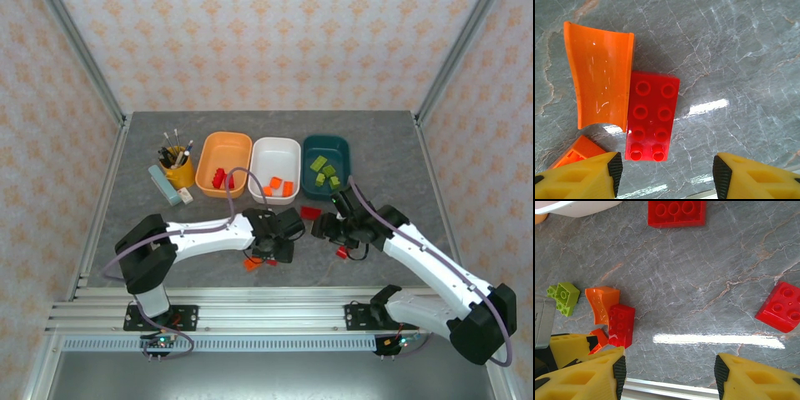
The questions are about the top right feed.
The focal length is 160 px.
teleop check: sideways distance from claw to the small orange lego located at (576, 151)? 6.0 centimeters to the left or so.
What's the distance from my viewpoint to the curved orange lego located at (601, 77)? Estimated at 9.3 centimeters.
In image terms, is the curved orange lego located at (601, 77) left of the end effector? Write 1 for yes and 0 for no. 1
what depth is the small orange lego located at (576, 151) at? Estimated at 10.7 centimeters.
